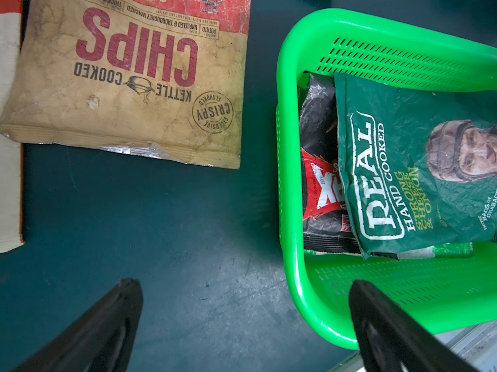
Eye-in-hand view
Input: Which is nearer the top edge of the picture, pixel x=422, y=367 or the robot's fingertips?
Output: the robot's fingertips
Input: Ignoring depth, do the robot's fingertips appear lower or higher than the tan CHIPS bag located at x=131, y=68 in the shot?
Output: lower
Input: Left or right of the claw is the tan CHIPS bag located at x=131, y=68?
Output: left
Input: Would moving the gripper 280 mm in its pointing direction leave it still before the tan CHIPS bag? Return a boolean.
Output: false
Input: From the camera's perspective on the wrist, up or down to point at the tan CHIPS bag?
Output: up
